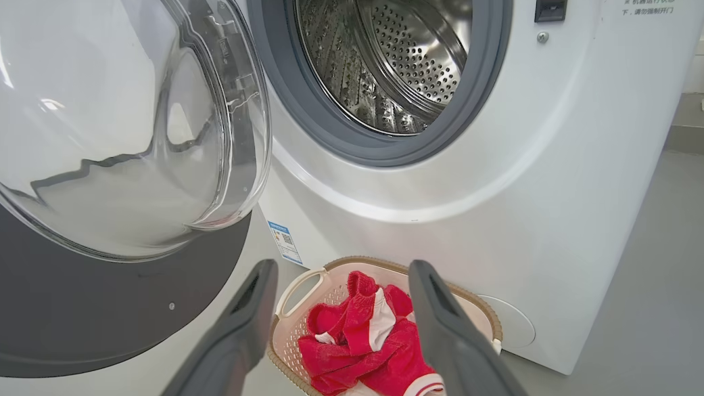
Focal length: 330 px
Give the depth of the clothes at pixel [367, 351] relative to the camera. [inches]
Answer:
Roughly 16.7 in.
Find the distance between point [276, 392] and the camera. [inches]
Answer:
Roughly 20.1 in.
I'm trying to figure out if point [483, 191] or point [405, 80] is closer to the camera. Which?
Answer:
Point [483, 191].
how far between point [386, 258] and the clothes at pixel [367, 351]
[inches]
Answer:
Roughly 5.9 in.
